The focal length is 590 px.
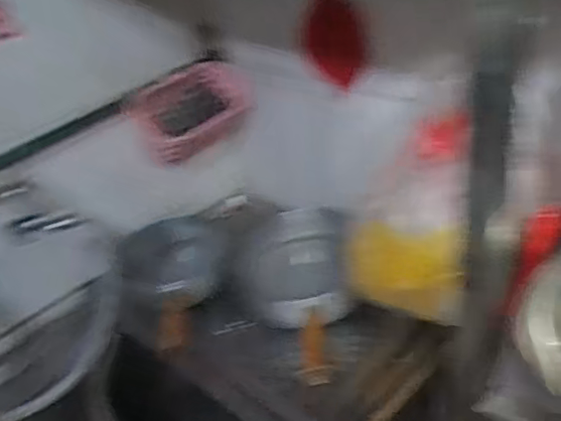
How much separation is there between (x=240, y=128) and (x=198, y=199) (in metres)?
0.34

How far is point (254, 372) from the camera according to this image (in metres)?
0.84

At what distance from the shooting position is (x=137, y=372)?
1.01 m

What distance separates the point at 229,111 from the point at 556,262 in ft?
2.41

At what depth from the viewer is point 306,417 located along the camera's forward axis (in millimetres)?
777

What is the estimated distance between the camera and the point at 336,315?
33.72 inches

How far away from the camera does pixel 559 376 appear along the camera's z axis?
39.7 centimetres

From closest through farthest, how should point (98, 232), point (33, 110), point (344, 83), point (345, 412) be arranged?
1. point (345, 412)
2. point (344, 83)
3. point (33, 110)
4. point (98, 232)

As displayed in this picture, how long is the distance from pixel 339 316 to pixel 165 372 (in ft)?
1.22

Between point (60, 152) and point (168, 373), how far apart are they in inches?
17.08

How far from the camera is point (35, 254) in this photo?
1023mm

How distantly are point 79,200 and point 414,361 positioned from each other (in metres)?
0.69

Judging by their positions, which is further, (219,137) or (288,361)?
(219,137)

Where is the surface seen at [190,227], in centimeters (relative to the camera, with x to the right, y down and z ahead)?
(-16.9, 3.2, 113.5)

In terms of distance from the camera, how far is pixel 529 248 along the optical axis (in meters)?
0.52

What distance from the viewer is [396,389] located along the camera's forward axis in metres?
0.82

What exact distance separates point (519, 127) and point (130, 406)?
0.77 meters

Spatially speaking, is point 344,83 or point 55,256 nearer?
point 344,83

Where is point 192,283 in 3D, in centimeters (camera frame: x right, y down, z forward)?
(-15.6, 13.1, 106.5)

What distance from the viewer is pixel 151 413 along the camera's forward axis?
3.423ft

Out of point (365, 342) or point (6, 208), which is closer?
point (365, 342)

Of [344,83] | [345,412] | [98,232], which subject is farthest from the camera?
[98,232]

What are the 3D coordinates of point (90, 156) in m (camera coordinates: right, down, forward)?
(-0.357, -0.100, 1.149)
